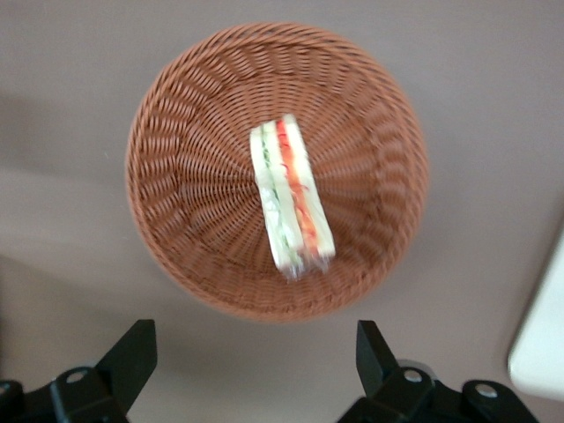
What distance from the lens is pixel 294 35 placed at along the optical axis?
0.297m

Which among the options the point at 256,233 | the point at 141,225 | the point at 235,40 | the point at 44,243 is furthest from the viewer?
the point at 44,243

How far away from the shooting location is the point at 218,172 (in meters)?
0.371

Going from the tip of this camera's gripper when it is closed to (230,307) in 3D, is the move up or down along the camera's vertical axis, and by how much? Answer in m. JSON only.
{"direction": "down", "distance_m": 0.046}

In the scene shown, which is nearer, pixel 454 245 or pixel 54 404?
pixel 54 404

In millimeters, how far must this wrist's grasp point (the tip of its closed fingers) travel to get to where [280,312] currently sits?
214

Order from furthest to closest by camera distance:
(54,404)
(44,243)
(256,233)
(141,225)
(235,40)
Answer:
(44,243), (256,233), (141,225), (235,40), (54,404)

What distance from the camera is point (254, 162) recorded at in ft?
1.045

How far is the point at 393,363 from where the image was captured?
11.5 centimetres

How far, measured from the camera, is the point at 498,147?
0.365 metres

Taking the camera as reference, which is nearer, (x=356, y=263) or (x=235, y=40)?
(x=235, y=40)

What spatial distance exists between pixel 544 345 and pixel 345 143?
1.154ft

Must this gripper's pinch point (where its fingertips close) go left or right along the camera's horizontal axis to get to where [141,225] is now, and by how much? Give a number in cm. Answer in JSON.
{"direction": "left", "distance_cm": 13.6}

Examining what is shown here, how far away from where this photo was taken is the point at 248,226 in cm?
38.9

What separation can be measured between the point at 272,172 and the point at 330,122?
9.7 centimetres

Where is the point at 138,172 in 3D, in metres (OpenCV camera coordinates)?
(-0.144, -0.043, 0.338)

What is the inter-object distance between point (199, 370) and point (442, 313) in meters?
0.322

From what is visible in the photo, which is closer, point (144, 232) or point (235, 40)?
point (235, 40)

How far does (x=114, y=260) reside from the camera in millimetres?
419

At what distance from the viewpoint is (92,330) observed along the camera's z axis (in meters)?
0.446

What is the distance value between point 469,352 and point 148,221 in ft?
1.370

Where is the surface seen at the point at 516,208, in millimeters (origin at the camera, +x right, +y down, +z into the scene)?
(261, -9, 381)

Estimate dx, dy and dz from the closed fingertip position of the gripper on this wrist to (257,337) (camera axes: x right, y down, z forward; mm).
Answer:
(-22, 104, 275)

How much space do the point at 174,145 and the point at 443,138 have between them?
0.288 metres

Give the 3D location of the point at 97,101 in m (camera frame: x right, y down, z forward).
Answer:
(-0.204, -0.125, 0.371)

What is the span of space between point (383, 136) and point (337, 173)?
0.199 ft

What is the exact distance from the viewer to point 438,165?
0.372 metres
